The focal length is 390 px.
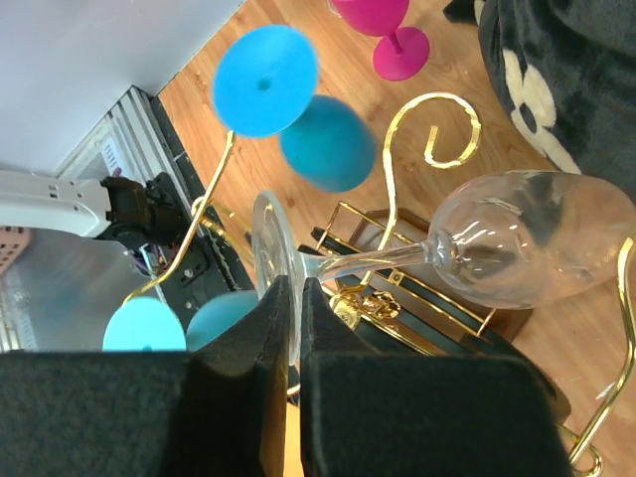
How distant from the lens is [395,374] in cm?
3.2

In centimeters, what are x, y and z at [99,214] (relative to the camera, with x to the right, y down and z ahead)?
(-26.8, -2.7, 47.8)

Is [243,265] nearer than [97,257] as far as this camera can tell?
Yes

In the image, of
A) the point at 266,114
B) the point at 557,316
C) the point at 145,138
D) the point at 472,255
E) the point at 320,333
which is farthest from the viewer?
the point at 145,138

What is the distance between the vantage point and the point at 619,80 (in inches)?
8.86

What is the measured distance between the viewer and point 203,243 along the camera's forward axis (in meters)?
0.609

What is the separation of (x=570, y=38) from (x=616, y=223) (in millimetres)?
151

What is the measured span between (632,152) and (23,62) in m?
0.790

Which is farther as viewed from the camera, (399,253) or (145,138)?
(145,138)

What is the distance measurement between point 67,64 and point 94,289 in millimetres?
394

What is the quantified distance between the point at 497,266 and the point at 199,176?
55.9 cm

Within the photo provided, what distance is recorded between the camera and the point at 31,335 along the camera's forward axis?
2.548 feet

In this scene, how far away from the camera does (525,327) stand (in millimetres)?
411

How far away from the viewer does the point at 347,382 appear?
0.032 metres

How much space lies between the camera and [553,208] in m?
0.163

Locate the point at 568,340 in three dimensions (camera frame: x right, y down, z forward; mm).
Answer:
(260, 107, 392)

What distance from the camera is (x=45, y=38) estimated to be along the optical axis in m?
0.594

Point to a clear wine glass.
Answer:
(527, 238)
